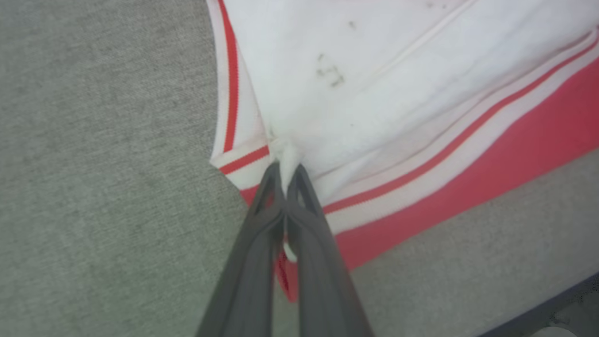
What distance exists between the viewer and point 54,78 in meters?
0.113

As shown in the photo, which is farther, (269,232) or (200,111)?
(200,111)

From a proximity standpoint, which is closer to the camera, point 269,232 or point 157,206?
point 269,232

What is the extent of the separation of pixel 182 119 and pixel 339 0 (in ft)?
0.275

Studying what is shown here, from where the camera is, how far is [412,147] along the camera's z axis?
11.7 cm

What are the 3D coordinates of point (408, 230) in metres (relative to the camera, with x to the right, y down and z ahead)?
(0.046, 0.026, 0.121)

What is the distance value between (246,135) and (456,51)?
8.6cm

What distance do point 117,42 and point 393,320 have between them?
0.170 m

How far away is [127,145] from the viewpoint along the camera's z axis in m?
0.113

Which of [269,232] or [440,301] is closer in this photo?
[269,232]

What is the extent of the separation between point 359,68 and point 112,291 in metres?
0.133

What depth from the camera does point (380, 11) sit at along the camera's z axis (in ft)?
0.374

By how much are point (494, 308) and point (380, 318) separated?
0.053 meters

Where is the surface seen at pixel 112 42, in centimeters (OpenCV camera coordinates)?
(-8.1, -5.5, 11.6)

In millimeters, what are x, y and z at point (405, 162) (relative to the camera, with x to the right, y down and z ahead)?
(44, -3, 118)

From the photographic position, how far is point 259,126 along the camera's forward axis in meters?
0.115

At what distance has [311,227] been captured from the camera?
0.246 feet

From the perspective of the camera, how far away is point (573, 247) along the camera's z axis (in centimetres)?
12.8

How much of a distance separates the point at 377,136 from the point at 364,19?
5.1 cm

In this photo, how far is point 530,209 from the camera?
127 millimetres

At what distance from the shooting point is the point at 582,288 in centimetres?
12.9
